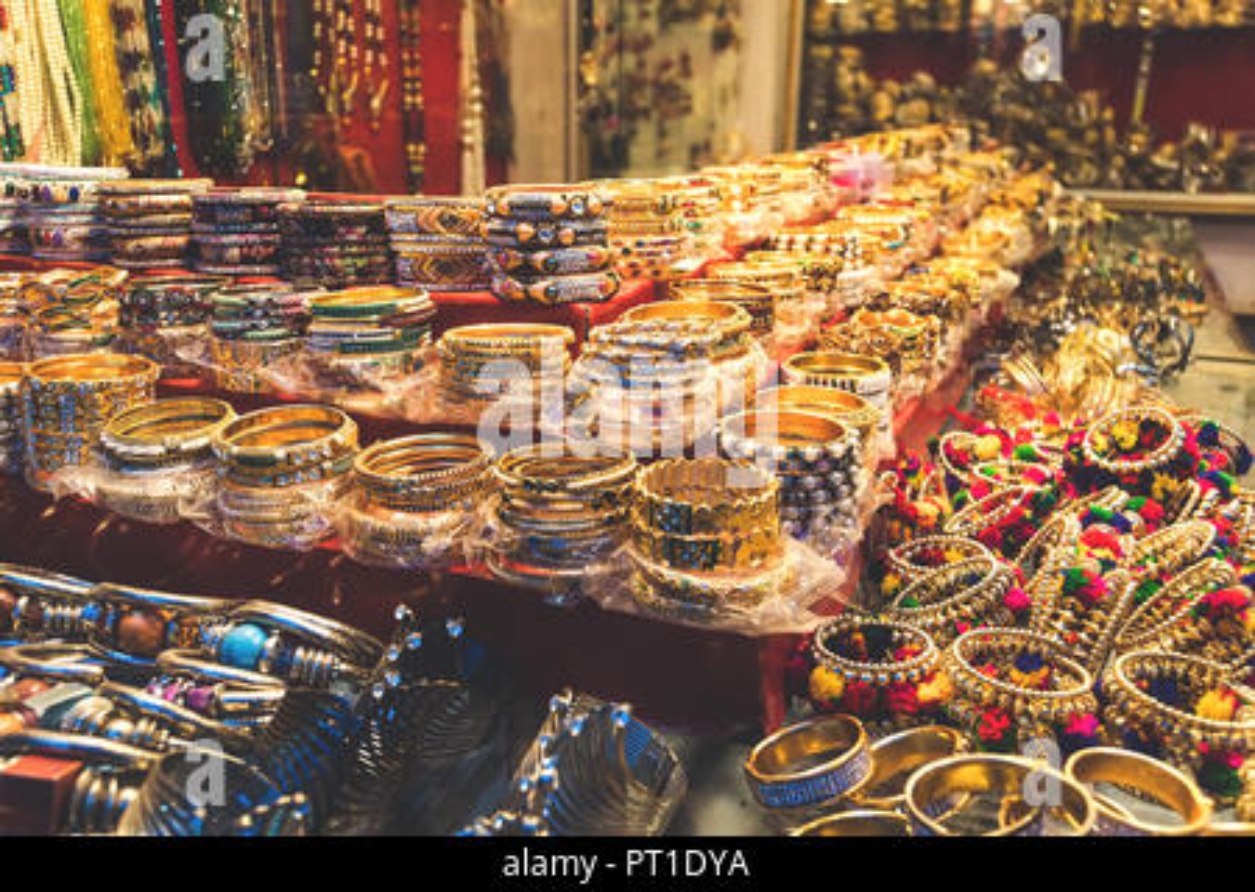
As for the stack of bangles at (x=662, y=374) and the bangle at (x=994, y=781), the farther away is the stack of bangles.
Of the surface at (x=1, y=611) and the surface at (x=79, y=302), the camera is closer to the surface at (x=1, y=611).
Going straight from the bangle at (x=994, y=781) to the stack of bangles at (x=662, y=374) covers 21.2 centimeters.
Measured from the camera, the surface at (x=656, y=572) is 55.2 centimeters away.
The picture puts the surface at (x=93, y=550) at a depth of 67.5 centimeters.
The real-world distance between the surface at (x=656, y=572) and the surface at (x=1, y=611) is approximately 27.3 centimeters.
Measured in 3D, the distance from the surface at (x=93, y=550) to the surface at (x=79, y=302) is 15.7 centimeters.
